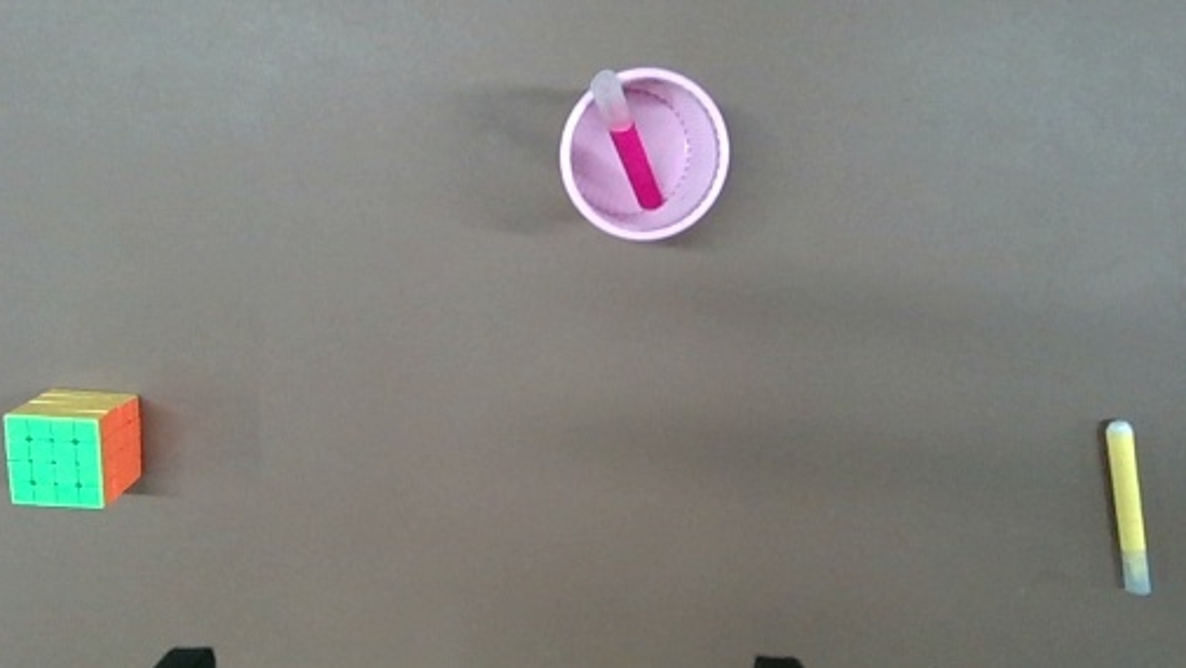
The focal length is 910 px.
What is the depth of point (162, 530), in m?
0.631
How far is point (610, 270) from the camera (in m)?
0.592
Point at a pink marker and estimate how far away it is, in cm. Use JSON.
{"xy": [615, 111], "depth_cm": 47.2}
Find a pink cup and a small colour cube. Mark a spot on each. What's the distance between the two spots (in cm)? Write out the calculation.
Pink cup: at (598, 179), depth: about 57.1 cm
Small colour cube: at (73, 439), depth: about 55.4 cm
Offset in the image plane: about 36.1 cm
Depth offset = 57.1 - 55.4 = 1.7 cm
Total distance = sqrt(offset in the image plane^2 + depth offset^2) = sqrt(36.1^2 + 1.7^2) = 36.1 cm
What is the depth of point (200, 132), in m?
0.568
